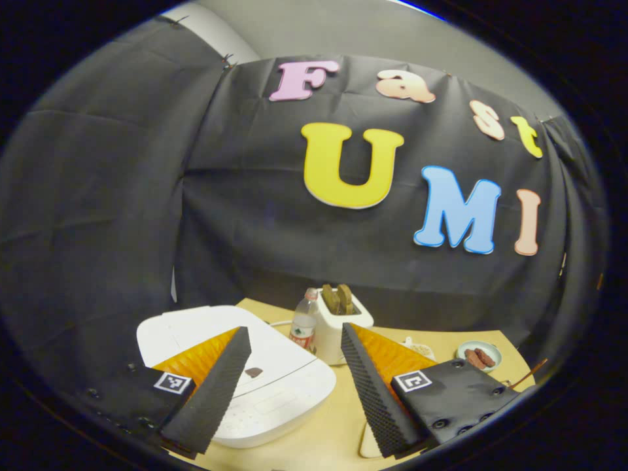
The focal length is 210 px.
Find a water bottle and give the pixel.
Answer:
(305, 323)

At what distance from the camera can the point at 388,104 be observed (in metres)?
0.619

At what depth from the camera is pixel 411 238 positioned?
0.664m

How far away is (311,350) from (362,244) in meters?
0.412

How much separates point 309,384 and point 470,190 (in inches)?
32.75

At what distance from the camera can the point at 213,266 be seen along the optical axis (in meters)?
0.756

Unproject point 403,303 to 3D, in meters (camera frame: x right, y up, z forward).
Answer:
(0.336, -0.282, 0.682)

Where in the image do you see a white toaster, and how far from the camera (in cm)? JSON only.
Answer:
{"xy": [337, 320], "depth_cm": 44.3}

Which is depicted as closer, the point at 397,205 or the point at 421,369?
the point at 421,369

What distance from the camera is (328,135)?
0.648 m

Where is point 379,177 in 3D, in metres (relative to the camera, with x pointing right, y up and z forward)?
(0.219, 0.217, 0.648)

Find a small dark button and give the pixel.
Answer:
(254, 372)

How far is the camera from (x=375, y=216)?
67.5 centimetres

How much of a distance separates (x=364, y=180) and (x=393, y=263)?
334 millimetres

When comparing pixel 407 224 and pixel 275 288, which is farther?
pixel 275 288

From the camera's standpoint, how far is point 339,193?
67.3 cm

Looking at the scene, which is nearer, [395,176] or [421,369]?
[421,369]

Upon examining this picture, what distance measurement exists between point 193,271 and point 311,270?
50.4cm

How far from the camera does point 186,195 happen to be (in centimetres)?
74.2

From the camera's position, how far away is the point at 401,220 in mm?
666
